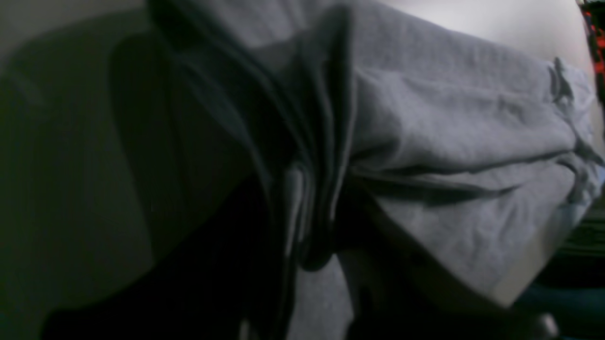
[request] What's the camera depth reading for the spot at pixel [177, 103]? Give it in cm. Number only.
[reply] 9.3
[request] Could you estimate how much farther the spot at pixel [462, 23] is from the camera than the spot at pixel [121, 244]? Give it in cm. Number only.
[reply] 12.8
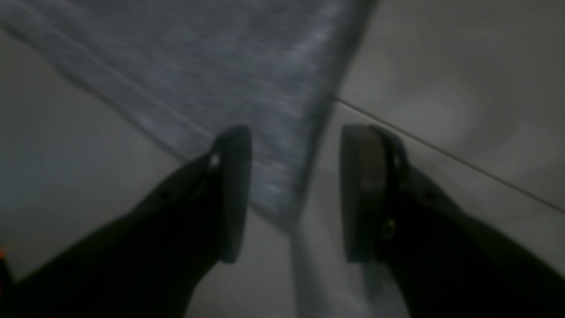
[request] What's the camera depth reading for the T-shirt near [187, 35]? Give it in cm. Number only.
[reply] 15.3
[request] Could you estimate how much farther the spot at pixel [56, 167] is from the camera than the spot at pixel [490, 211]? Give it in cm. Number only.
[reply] 17.8
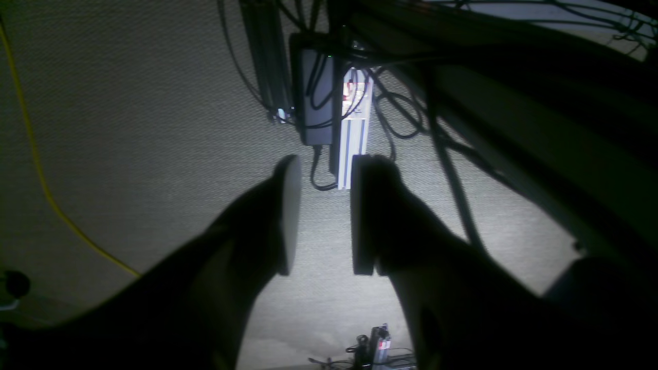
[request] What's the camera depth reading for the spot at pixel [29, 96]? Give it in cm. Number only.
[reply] 58.5
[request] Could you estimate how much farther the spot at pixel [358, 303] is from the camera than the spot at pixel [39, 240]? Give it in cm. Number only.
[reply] 34.7
